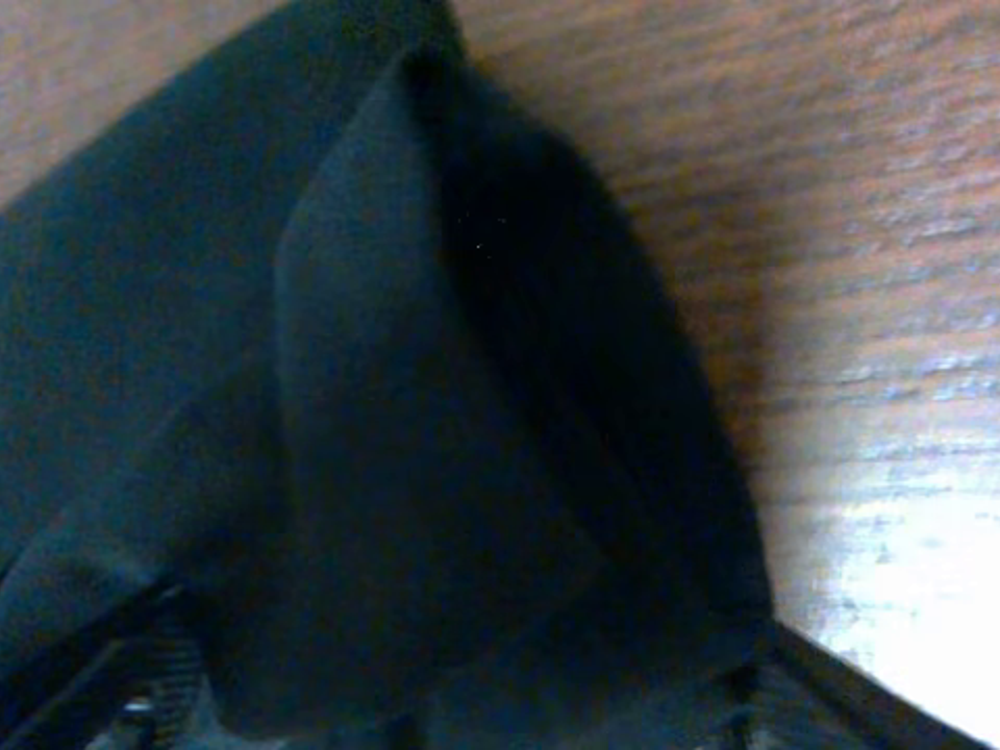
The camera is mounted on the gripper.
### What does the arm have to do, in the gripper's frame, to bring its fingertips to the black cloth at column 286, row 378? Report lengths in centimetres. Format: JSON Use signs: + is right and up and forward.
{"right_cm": -2.2, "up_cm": 2.9, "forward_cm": 1.8}

